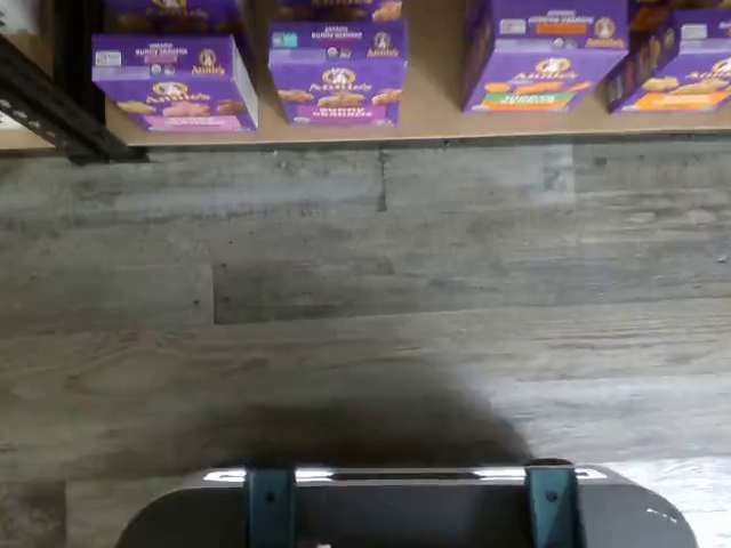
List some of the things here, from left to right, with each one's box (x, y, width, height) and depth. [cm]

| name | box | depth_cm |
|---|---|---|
| purple snack box | [93, 35, 165, 97] | 69.4 |
| purple snack box | [270, 21, 138, 105] | 71.1 |
| purple snack box | [465, 0, 164, 112] | 70.2 |
| purple snack box | [608, 9, 123, 103] | 73.8 |

